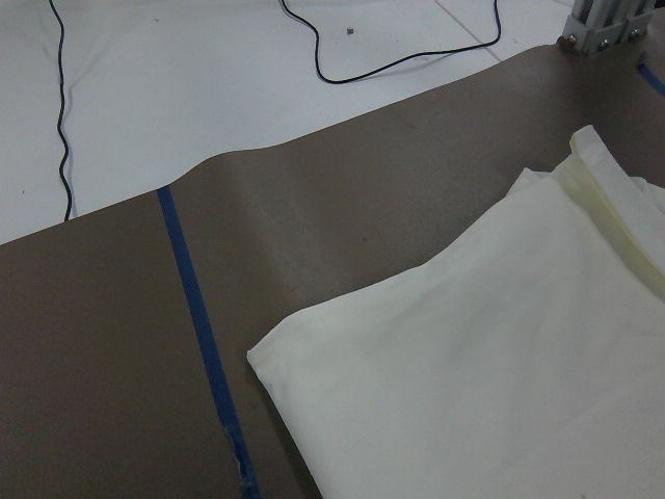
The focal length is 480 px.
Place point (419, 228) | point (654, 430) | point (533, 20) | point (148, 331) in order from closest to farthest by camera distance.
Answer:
point (654, 430) < point (148, 331) < point (419, 228) < point (533, 20)

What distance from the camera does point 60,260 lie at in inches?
13.71

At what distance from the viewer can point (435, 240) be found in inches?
12.93

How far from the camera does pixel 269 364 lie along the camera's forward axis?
0.946ft

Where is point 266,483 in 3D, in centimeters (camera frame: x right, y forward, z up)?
(-3.5, 25.3, -12.1)

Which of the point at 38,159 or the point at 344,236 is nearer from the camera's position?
the point at 344,236

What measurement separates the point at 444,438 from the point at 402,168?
0.195 metres

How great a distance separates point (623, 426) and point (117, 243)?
13.32 inches

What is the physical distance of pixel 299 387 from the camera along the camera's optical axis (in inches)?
10.97

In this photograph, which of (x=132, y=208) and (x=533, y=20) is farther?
(x=533, y=20)

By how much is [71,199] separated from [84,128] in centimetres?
11.5

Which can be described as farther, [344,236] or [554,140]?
[554,140]

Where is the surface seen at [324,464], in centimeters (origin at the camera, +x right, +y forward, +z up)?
(-0.4, 25.5, -11.2)

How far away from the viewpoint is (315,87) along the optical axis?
59.8 centimetres

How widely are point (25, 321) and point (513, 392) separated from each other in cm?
31.2

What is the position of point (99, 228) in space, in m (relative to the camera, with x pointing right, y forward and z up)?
(-0.175, 0.362, 0.018)

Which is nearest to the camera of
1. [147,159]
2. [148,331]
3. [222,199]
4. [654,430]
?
[654,430]

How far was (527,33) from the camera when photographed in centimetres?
61.7

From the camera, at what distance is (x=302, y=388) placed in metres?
0.278

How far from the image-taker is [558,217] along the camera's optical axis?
0.326 meters

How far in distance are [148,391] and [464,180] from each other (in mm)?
256

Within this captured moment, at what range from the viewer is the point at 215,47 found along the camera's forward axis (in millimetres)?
664

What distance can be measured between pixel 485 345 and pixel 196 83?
0.509 m
